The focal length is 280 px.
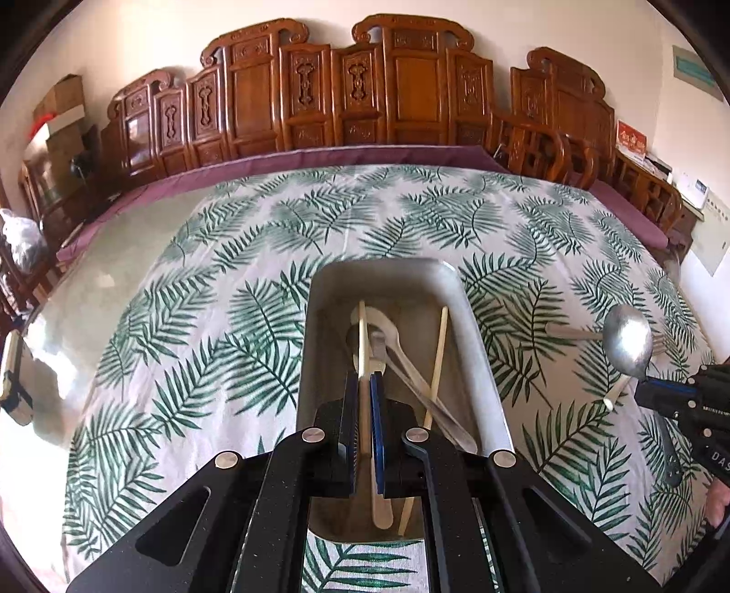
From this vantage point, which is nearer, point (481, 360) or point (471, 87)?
point (481, 360)

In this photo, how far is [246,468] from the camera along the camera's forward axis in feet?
0.226

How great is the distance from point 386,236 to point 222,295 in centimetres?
21.5

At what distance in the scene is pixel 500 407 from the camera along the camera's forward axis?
0.479ft

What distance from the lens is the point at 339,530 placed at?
142mm

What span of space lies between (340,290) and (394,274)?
0.167 ft

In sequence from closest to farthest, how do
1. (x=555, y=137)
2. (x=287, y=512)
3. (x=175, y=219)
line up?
(x=287, y=512), (x=175, y=219), (x=555, y=137)

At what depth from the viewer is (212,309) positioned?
27.8cm

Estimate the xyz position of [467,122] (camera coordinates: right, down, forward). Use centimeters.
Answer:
(44.6, -81.3, 95.5)

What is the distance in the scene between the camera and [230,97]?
87.6cm

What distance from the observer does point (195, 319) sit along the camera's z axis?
269 mm

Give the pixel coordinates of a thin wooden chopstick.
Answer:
(361, 338)

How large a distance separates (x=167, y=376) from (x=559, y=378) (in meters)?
0.376

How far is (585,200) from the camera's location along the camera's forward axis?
0.497 meters

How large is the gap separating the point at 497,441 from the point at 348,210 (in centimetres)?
36.4

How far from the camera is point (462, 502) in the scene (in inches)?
2.06

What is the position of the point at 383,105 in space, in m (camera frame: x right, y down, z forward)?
(0.080, -0.849, 0.935)

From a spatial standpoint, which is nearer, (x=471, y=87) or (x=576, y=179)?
(x=576, y=179)

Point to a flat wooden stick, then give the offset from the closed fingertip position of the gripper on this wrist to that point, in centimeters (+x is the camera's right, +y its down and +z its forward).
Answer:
(381, 507), offset (1.1, 9.3, 2.0)
